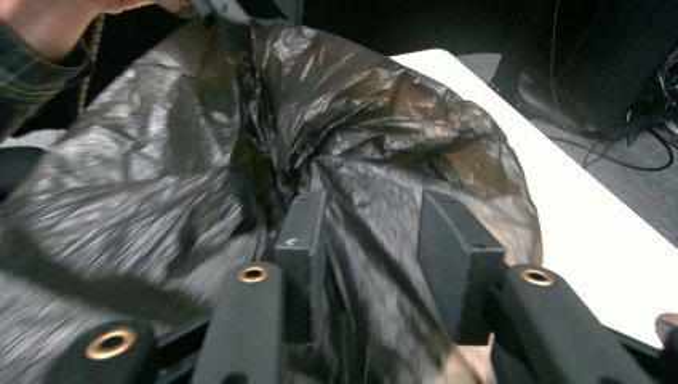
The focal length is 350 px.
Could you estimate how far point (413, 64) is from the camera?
0.621 metres

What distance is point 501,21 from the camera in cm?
151.7

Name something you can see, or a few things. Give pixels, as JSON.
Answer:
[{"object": "crumpled bag", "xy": [384, 103]}]

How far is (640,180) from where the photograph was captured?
1.390 metres

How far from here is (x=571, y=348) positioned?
4.8cm

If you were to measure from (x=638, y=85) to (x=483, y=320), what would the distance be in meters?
1.734

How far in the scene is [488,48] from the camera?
160.5 cm

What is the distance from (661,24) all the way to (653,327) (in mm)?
1381

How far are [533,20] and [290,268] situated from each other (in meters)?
1.719

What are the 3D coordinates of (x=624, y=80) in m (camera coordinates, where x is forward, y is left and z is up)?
(1.343, -1.113, 0.432)

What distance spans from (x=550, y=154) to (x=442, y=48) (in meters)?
1.165

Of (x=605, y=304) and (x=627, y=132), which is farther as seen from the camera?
(x=627, y=132)

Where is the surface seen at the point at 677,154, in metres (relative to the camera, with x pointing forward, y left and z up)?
(1.488, -1.457, 0.161)

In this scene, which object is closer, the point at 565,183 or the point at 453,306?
the point at 453,306

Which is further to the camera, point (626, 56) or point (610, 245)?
point (626, 56)

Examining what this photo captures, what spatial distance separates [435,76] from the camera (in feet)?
1.967

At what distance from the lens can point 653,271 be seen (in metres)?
0.363

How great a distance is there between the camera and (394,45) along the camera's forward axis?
1363mm
